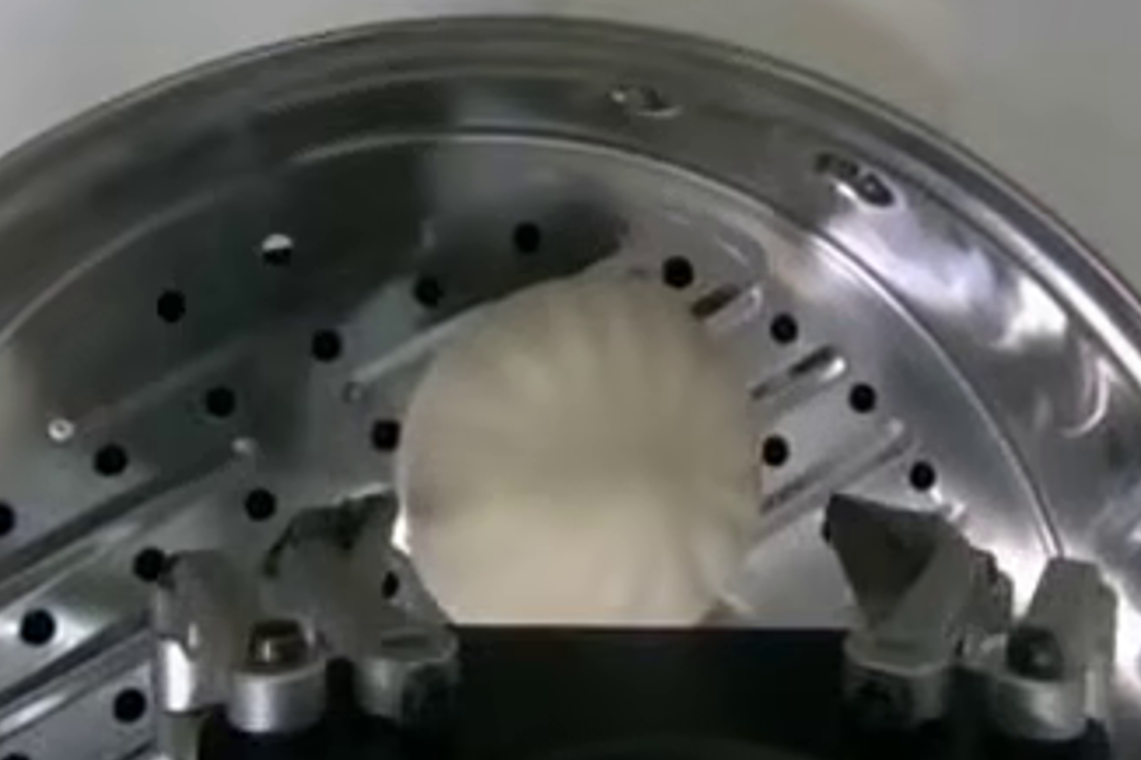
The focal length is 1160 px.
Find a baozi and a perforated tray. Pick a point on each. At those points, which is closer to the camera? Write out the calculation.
Baozi: pixel (582, 446), depth ~ 21.2 cm
Perforated tray: pixel (99, 509), depth ~ 23.7 cm
Comparison: 21.2 < 23.7
Answer: baozi
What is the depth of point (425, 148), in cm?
25.5
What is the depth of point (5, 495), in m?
0.233
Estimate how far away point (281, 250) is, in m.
0.250
